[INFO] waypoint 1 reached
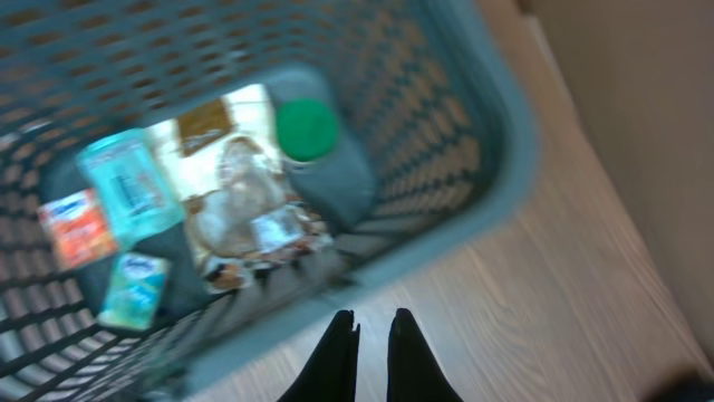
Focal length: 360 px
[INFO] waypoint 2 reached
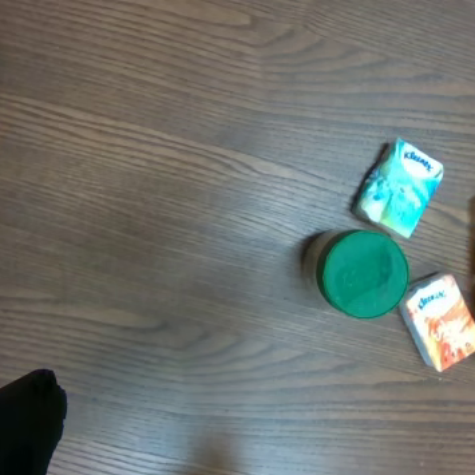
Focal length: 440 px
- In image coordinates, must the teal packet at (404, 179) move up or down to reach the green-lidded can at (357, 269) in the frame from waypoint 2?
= down
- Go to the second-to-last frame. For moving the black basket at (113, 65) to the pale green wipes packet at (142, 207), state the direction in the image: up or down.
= down
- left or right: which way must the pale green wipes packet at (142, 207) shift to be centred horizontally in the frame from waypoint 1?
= right
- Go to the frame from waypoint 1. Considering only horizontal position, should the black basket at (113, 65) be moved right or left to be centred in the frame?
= right
